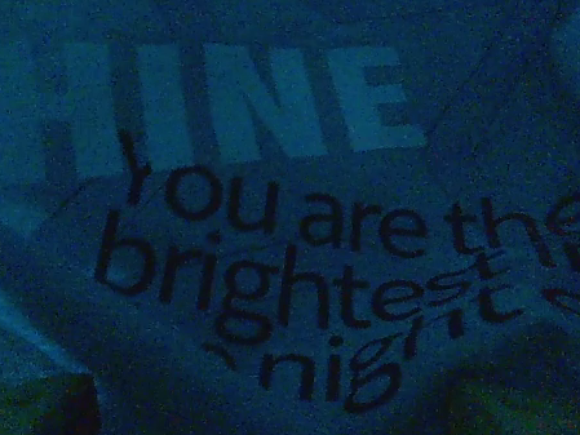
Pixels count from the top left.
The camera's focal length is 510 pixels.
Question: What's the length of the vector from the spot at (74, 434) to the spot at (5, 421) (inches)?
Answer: 0.6 in

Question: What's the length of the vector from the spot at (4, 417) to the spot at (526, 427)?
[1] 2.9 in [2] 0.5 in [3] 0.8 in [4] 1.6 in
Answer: [1] 2.9 in

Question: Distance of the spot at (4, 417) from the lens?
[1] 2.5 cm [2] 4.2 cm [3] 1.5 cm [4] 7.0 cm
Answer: [4] 7.0 cm

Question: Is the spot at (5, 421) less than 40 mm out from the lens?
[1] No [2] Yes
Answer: [1] No

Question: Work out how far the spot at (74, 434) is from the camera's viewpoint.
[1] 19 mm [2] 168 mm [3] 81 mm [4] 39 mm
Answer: [3] 81 mm

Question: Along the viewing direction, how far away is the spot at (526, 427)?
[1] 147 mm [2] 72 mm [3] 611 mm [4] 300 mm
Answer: [2] 72 mm

